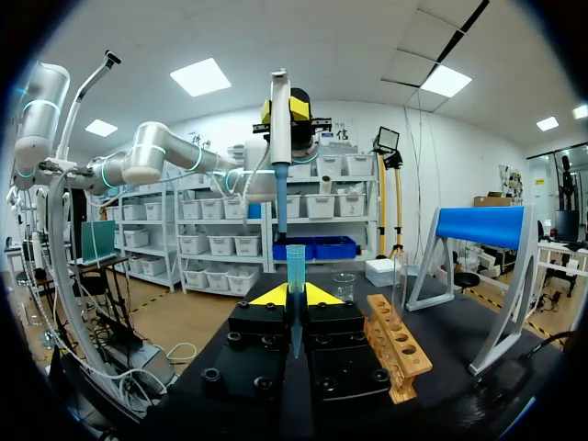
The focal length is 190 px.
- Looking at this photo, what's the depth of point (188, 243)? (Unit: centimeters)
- It's 204.1 centimeters away.
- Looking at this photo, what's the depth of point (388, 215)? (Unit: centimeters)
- It's 236.2 centimeters away.
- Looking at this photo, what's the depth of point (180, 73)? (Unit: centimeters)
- It's 140.7 centimeters away.
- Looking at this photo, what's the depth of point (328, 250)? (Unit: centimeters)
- It's 187.3 centimeters away.
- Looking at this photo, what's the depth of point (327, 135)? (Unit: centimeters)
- It's 245.1 centimeters away.
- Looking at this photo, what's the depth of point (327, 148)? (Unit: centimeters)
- It's 245.3 centimeters away.
